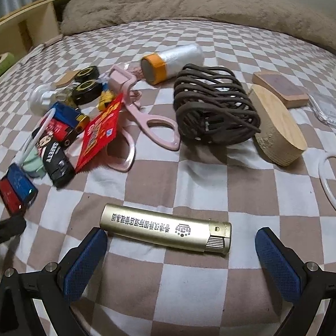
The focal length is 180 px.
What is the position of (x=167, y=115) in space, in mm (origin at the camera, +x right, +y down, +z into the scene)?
(-1, -52, 171)

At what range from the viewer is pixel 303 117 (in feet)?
0.54

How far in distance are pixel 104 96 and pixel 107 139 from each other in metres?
0.11

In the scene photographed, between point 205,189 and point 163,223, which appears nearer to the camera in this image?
point 163,223

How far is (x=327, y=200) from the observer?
102mm

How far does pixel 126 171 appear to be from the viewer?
136 mm

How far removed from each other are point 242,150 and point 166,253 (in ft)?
0.33

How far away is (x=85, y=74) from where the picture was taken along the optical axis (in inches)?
9.93

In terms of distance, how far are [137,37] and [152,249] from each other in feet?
1.67

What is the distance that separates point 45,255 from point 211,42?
454mm

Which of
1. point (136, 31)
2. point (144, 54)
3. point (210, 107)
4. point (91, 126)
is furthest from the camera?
point (136, 31)

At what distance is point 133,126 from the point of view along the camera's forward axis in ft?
0.54

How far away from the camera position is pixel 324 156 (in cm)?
12.8

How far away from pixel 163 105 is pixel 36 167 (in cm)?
15.1

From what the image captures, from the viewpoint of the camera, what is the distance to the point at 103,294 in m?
0.08

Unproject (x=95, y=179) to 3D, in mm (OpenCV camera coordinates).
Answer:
(-60, 9, 135)

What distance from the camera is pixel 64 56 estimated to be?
0.38m

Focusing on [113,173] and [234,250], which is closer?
[234,250]

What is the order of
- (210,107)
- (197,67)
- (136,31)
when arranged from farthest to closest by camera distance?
(136,31)
(197,67)
(210,107)

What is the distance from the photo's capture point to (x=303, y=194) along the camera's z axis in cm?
10.8

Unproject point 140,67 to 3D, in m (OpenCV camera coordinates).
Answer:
(-0.043, -0.146, 0.224)

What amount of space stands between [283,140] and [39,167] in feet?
0.72

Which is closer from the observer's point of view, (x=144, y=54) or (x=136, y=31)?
(x=144, y=54)
